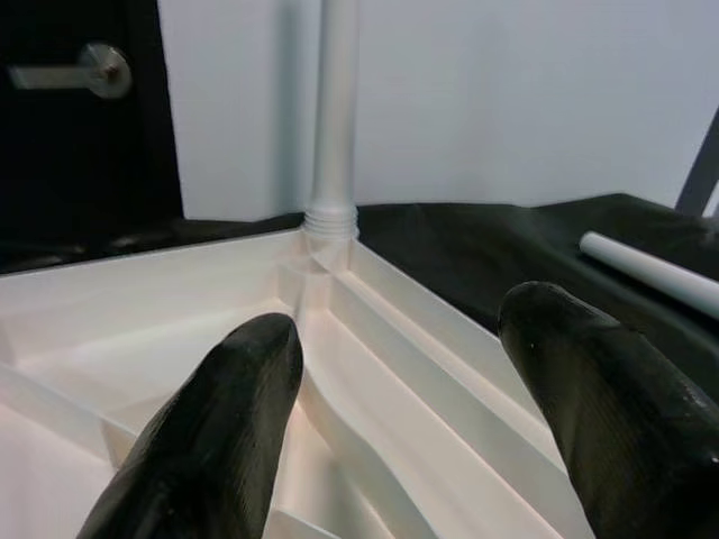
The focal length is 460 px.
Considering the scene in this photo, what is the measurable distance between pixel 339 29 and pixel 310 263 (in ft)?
0.601

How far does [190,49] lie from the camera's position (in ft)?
1.493

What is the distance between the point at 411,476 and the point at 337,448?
1.64 inches

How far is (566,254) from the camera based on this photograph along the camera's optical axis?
0.525 m

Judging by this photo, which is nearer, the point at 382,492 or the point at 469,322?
the point at 382,492

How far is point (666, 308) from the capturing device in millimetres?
423

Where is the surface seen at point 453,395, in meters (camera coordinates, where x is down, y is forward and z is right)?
(0.075, 0.270, 0.053)

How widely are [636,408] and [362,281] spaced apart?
0.330 metres

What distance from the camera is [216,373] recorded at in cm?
7.1

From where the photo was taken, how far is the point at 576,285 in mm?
456

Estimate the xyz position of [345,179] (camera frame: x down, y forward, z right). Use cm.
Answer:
(-7.5, 38.1, -1.6)

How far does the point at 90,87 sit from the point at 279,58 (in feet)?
0.702

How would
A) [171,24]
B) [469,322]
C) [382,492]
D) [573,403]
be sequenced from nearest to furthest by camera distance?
1. [573,403]
2. [382,492]
3. [469,322]
4. [171,24]

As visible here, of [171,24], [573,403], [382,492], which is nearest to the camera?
[573,403]

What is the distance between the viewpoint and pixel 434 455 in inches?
9.82

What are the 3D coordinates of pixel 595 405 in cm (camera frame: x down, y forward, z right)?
(2.1, 6.9, 3.5)

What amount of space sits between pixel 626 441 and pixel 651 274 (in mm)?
449

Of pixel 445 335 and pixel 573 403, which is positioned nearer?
pixel 573 403

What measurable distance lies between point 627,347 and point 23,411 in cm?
28.4

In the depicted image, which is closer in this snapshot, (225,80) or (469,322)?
(469,322)

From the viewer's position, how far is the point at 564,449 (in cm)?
8.0

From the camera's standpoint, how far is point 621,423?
63 mm

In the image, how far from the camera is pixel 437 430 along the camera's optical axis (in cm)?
26.2
